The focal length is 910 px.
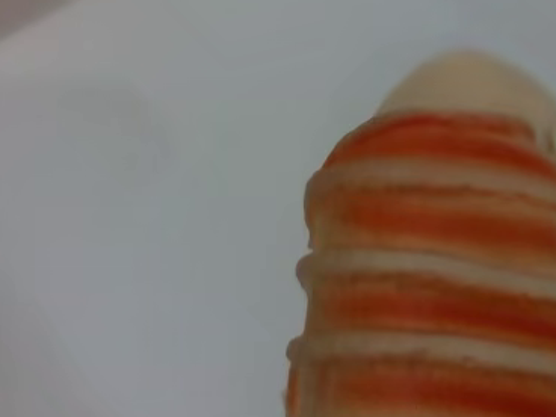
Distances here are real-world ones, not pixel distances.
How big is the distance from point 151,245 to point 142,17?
8.4 centimetres

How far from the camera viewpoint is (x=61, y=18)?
1.032ft

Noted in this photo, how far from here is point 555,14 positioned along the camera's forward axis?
317 millimetres

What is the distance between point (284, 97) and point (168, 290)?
2.99 inches

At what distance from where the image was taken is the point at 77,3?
0.32 metres

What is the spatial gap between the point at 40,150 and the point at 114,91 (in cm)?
3.2

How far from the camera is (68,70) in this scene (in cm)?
30.7

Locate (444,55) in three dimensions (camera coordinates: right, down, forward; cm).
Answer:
(5.6, -5.2, 31.0)

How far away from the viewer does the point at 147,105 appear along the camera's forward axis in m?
0.30

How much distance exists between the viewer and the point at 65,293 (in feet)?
0.92

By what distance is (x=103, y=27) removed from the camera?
313 millimetres

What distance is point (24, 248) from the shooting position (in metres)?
0.28

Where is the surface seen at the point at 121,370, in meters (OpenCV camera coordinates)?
(-0.046, 0.048, 0.271)

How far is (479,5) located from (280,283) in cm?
12.1

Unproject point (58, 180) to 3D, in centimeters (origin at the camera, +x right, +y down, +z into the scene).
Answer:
(-7.1, -0.9, 29.3)

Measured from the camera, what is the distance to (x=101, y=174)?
293mm

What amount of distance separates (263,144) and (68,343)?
8.8 centimetres

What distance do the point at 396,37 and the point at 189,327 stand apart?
12.2cm
